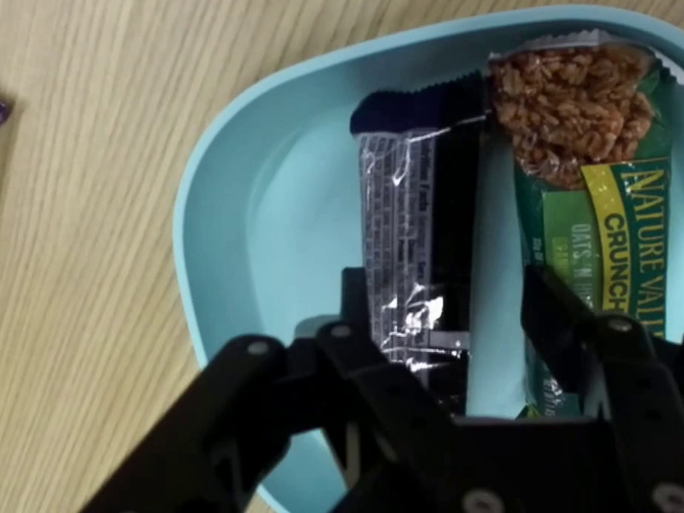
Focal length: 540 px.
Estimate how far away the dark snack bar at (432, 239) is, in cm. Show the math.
Real size ≈ 3.6 cm
Endpoints: (362, 234), (473, 242)
Apparent size = sqrt((473 - 362)^2 + (242 - 234)^2) = 111 px
Distance from the camera = focal length * real size / apparent size = 540 * 3.6 / 111 = 17.5 cm
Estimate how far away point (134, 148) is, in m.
0.210
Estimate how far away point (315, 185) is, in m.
0.200
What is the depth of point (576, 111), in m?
0.164
